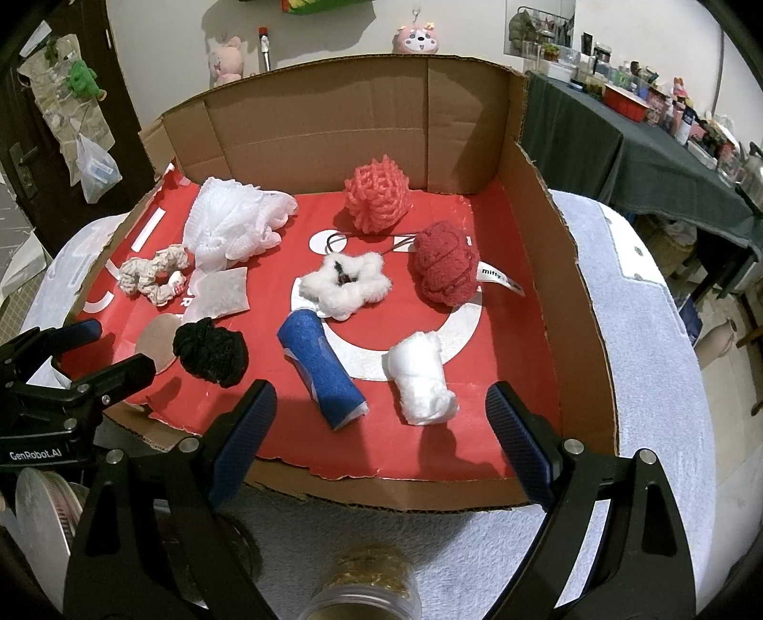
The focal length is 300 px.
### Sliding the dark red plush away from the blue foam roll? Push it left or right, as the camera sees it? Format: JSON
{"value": "right"}

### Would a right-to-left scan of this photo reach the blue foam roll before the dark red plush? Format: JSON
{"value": "no"}

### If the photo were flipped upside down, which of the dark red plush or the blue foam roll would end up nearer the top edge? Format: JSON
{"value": "the blue foam roll"}

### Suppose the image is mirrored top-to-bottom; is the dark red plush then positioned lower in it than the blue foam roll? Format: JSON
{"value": "yes"}

